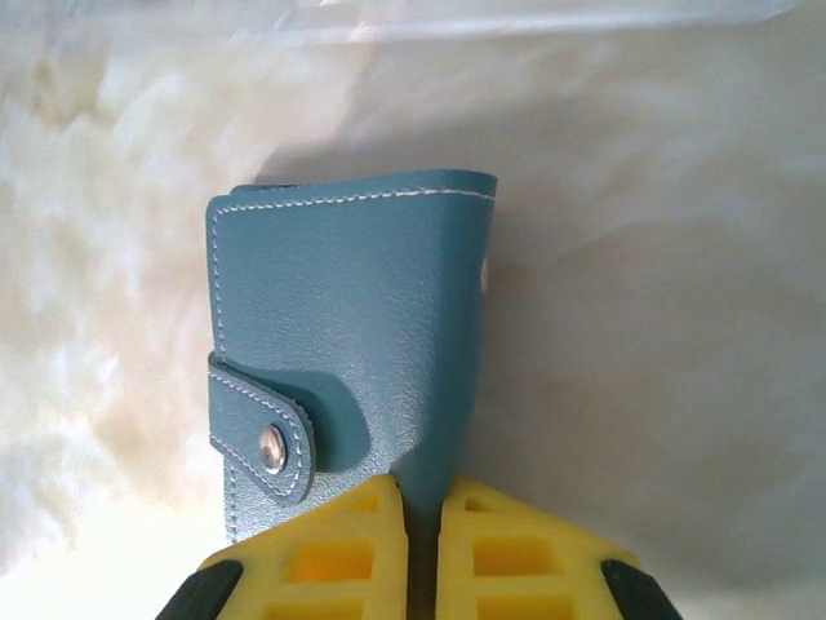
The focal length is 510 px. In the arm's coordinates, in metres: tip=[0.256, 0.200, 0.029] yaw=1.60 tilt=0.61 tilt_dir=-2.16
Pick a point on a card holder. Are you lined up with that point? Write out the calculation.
Card holder: at (350, 323)
Going straight down, the gripper lands at: (461, 468)
Offset right in the image ≈ -0.009 m
Offset up in the image ≈ 0.034 m
Image right, in the arm's axes = (cos(yaw), sin(yaw)) = (cos(1.60), sin(1.60)) = (-0.029, 1.000)
Image up, in the arm's axes = (-sin(yaw), cos(yaw)) = (-1.000, -0.029)
Move = offset right × image right + offset up × image up = -0.009 × (-0.029, 1.000) + 0.034 × (-1.000, -0.029) = (-0.034, -0.010) m
Target = tip + move = (0.256, 0.200) + (-0.034, -0.010) = (0.222, 0.190) m
Distance to move = √((-0.034)² + (-0.010)²) = 0.035 m
Lined up (within 0.02 m)? 0.035 ≥ 0.02, so no
